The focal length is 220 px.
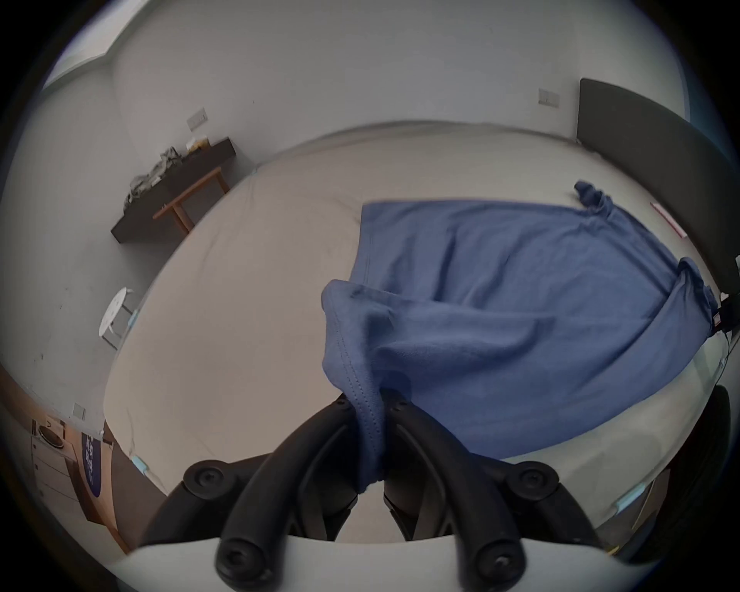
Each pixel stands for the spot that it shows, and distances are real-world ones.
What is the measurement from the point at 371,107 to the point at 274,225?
1020 mm

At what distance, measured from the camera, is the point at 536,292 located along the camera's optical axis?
189 millimetres

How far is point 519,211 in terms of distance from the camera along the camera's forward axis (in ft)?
0.95

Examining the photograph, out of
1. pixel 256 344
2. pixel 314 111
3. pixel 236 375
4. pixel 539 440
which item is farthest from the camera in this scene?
pixel 314 111

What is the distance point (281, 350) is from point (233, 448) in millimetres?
123

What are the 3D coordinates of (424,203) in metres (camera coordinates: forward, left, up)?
(0.341, -0.090, 0.158)

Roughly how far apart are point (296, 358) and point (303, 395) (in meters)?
0.04

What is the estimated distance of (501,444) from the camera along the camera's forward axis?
11.5cm

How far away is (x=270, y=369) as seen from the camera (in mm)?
213

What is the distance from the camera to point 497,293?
7.92 inches

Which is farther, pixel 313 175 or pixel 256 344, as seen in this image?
pixel 313 175

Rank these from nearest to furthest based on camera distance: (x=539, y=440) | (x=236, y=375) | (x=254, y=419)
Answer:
(x=539, y=440), (x=254, y=419), (x=236, y=375)

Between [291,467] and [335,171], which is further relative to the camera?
[335,171]

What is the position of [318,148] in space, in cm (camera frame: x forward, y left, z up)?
(84.8, 24.1, 69.0)

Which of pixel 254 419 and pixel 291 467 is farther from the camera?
pixel 254 419

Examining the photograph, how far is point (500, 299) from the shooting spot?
19.5 cm

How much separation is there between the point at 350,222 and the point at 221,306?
25.2 cm

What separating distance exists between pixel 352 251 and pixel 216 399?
26.5cm

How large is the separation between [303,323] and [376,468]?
0.617ft

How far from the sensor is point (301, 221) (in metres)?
0.40

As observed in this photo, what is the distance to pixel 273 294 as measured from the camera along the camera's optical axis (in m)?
0.28

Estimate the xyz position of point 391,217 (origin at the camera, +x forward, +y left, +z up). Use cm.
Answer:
(33.6, -3.3, 12.7)

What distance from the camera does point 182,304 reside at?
12.66 inches
